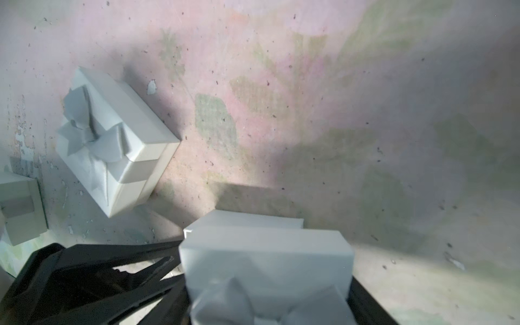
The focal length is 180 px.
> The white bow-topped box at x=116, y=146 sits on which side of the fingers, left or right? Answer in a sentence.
In this image, the white bow-topped box at x=116, y=146 sits on the gripper's left.
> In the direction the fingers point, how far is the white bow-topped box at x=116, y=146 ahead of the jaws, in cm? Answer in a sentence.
Measured along the approach axis, the fingertips are short of the white bow-topped box at x=116, y=146 by 4.6 cm.
